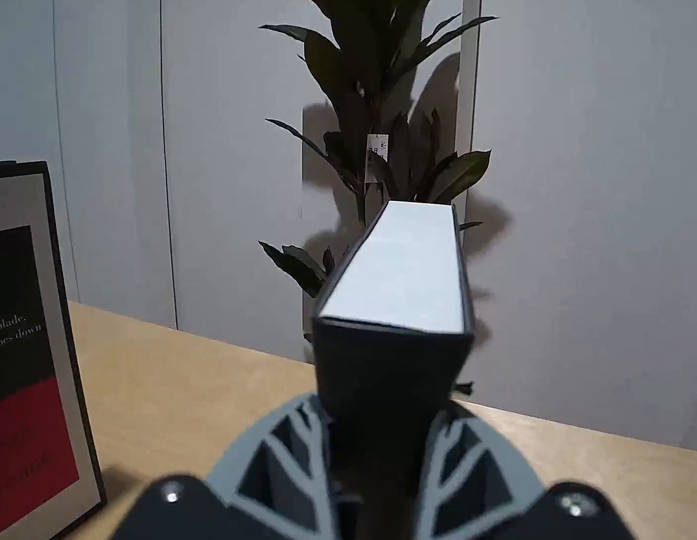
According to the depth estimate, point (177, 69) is 1.90 m from the camera.
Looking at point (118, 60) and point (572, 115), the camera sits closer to point (572, 115).
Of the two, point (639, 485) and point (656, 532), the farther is point (639, 485).
